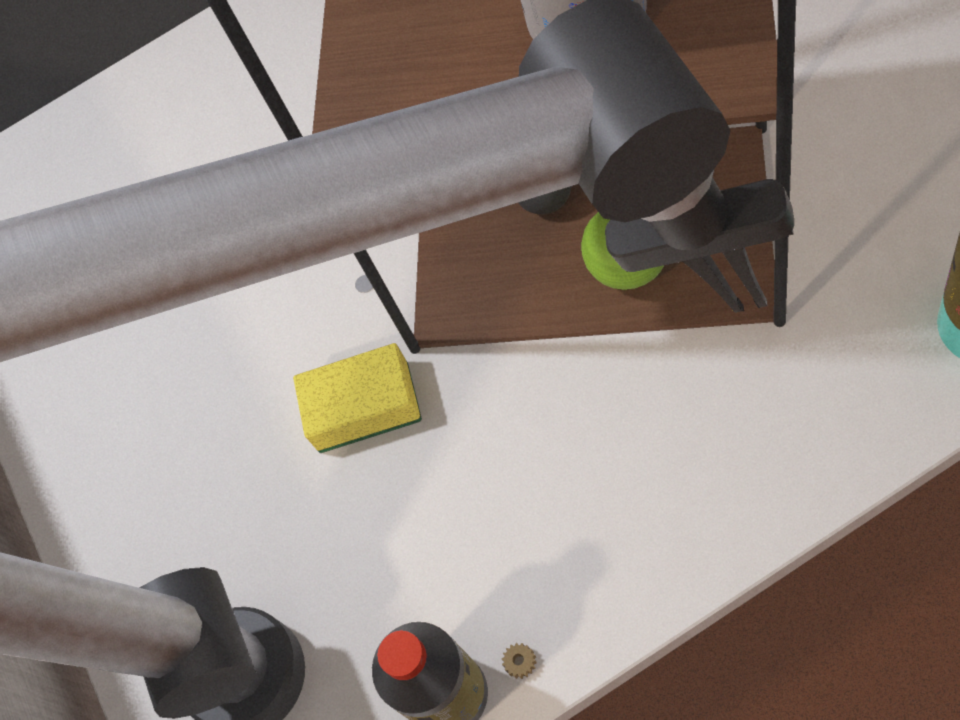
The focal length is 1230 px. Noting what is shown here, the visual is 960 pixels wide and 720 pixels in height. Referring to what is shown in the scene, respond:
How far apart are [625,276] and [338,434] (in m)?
0.270

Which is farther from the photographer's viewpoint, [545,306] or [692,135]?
[545,306]

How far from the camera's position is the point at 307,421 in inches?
40.18

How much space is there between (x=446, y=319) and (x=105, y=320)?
1.896ft

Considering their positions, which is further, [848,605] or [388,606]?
[848,605]

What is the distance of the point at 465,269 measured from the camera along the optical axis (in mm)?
1090

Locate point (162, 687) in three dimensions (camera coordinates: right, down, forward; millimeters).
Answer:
(-214, 220, 830)

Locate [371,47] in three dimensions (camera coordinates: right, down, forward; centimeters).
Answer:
(-7.5, -21.7, 85.7)

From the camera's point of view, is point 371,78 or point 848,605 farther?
point 848,605

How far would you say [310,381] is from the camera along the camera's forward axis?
1.036 m

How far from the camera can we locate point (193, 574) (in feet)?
2.853

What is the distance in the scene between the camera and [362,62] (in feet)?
2.798

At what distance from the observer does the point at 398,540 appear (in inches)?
39.37

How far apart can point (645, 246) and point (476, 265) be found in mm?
392

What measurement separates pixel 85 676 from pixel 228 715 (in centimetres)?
20.5

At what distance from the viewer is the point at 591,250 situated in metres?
1.009

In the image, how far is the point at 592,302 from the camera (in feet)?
3.445
